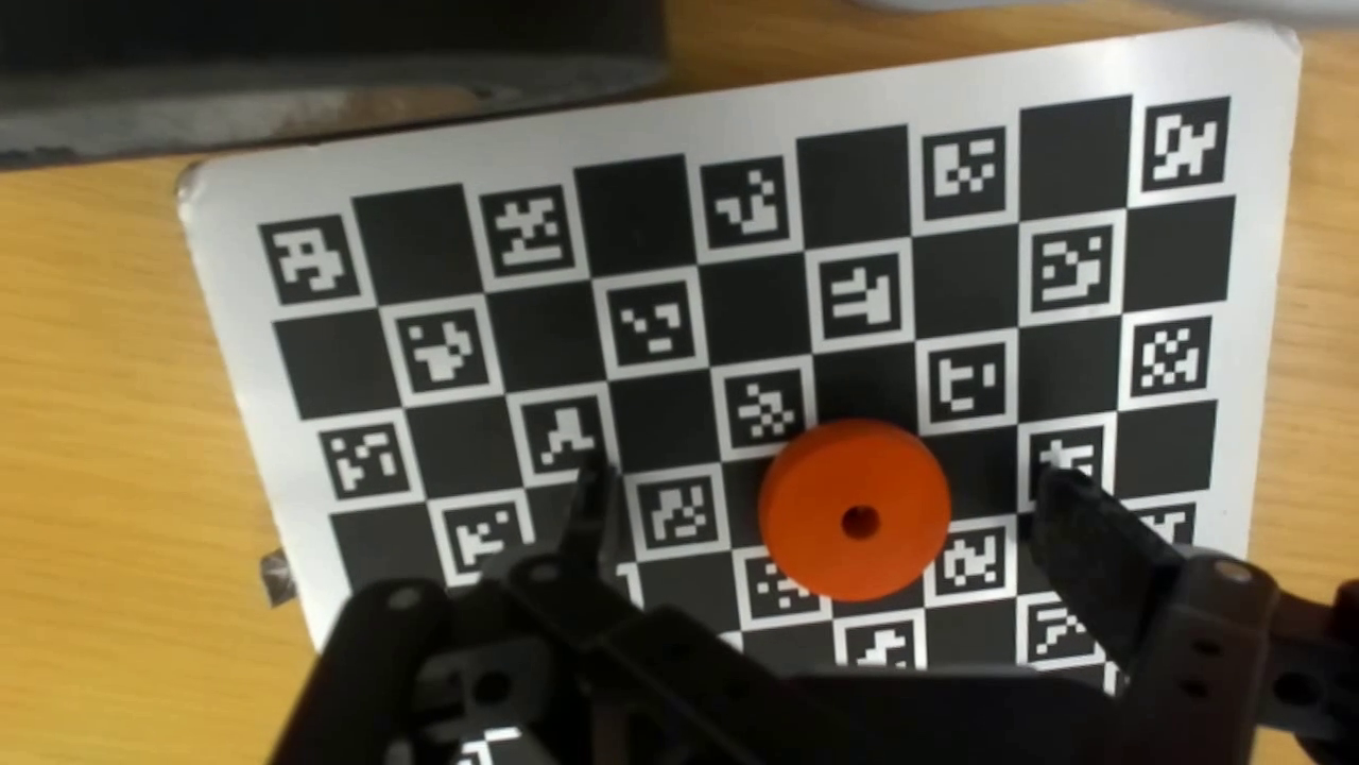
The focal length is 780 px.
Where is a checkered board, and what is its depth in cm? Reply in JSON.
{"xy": [658, 415], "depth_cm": 15.3}
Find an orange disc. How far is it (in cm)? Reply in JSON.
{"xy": [856, 511], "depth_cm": 15.8}
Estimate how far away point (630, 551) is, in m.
0.162
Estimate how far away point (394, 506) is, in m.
0.158
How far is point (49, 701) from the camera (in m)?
0.199
